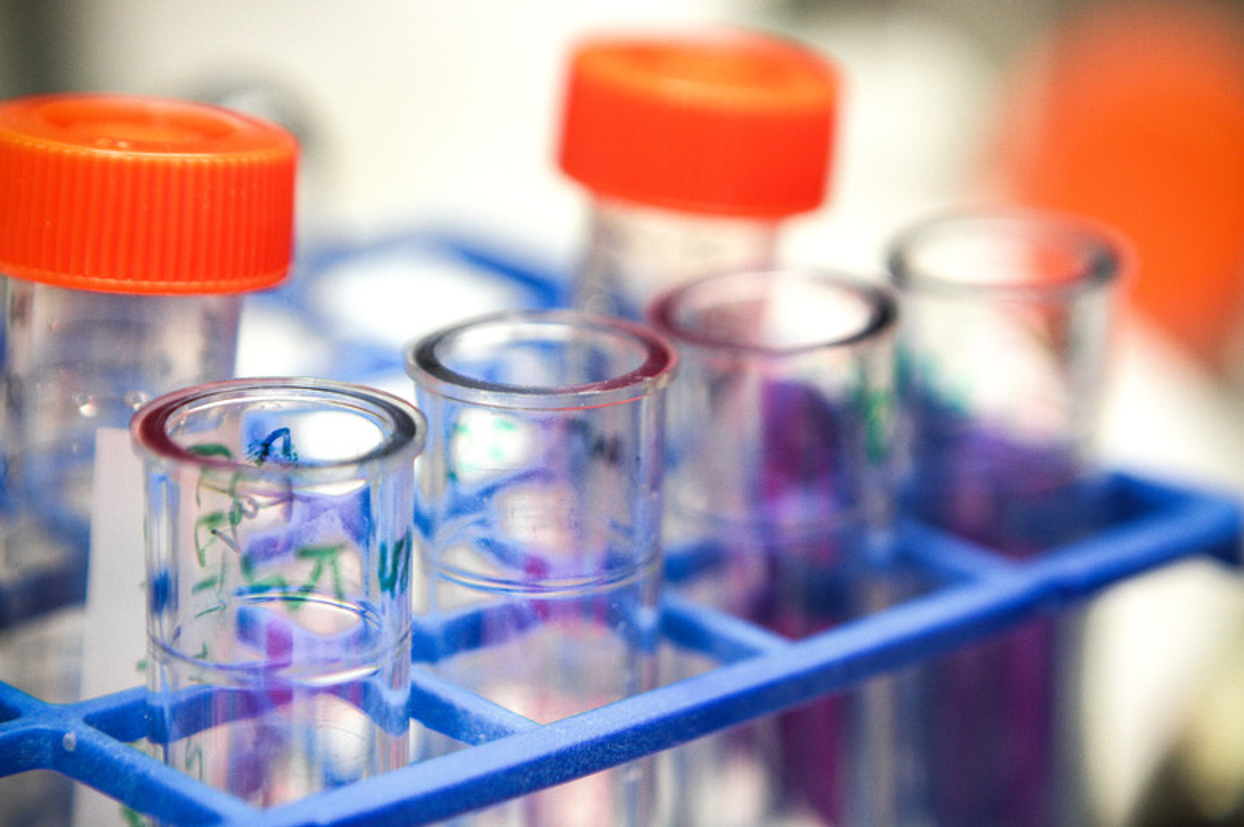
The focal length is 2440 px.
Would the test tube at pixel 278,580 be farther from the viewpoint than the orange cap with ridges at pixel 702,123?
No.
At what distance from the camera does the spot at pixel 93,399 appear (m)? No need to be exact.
0.18 m.
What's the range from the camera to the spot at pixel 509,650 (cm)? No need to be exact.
17 cm.
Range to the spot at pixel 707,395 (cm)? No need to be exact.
18 cm.
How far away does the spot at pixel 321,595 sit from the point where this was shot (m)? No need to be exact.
0.16 m.
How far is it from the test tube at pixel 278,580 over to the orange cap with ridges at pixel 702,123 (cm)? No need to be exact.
6 cm.
